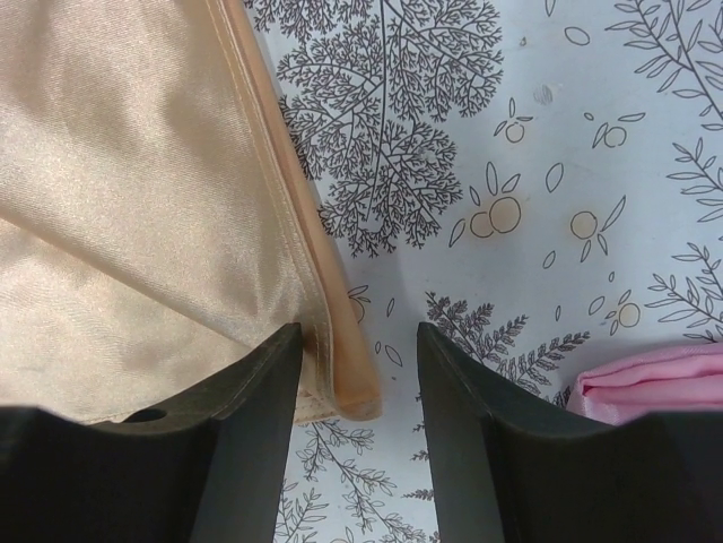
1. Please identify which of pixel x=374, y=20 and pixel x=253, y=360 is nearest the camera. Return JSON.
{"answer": "pixel x=253, y=360"}
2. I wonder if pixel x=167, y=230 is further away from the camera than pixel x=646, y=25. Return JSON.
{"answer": true}
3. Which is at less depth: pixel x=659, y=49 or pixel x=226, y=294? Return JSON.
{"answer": "pixel x=659, y=49"}
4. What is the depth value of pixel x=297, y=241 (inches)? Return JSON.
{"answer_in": 5.7}
